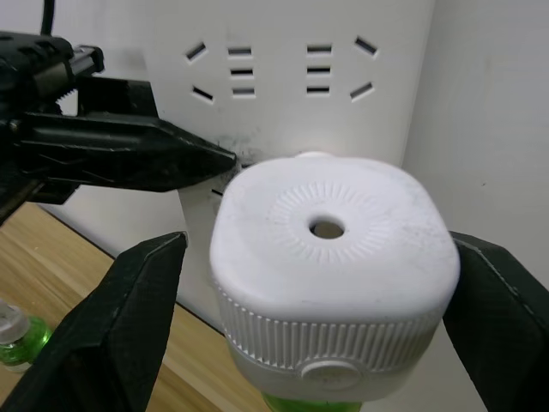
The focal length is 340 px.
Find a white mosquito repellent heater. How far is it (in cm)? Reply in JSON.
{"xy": [330, 258], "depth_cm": 7.2}
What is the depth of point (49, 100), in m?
0.133
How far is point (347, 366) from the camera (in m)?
0.072
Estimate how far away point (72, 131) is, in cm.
11.5
